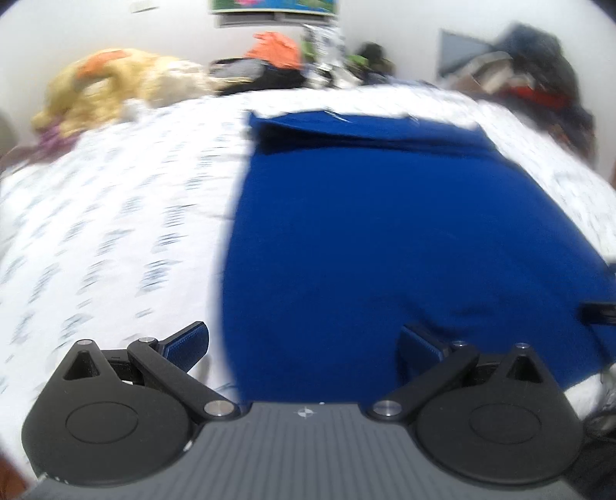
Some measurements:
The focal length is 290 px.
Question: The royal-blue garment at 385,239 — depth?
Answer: 0.21 metres.

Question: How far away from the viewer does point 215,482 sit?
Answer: 0.04 metres.

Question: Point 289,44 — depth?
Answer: 1.40 metres.

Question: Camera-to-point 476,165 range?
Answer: 0.31 metres.

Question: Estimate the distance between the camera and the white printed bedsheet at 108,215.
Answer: 0.25 metres.

